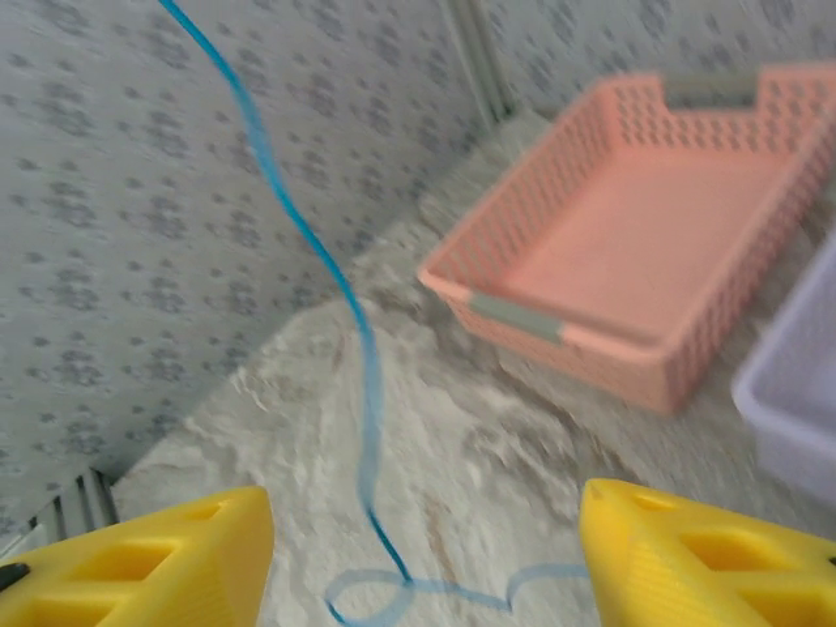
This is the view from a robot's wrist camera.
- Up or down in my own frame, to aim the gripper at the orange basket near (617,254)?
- To aim directly at the orange basket near (617,254), the end effector must shift, in its own frame, down.
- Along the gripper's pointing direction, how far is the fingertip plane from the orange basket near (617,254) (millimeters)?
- 357mm more.
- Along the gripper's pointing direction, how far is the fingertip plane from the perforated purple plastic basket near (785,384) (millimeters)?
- 169mm more.
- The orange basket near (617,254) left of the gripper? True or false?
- false
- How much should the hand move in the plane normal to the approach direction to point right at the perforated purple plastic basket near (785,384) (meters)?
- It's 0.204m to the right and 0.084m down in the gripper's frame.
